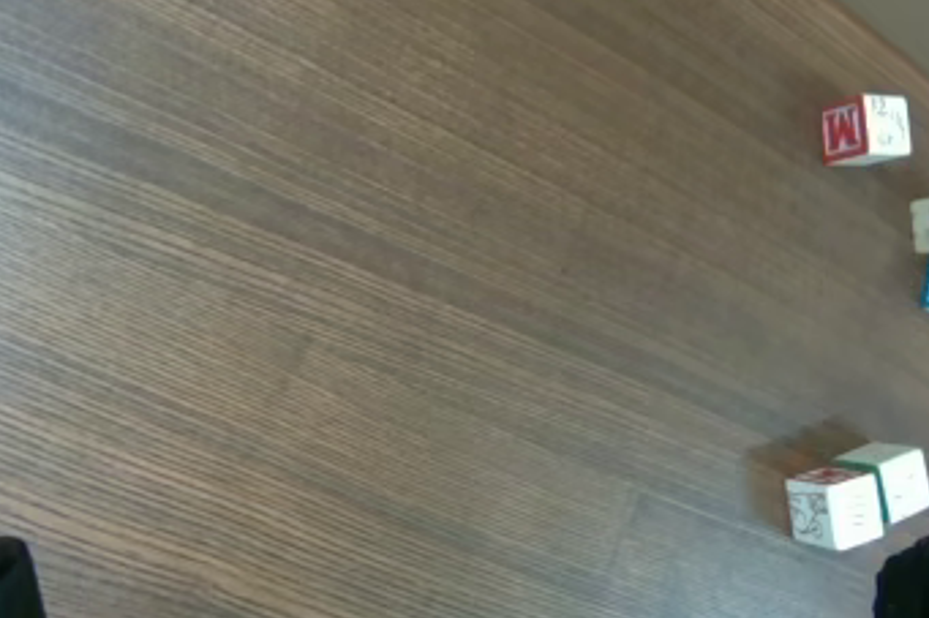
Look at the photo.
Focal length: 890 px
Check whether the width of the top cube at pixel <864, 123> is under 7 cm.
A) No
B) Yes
B
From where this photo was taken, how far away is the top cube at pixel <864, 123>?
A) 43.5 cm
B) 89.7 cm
A
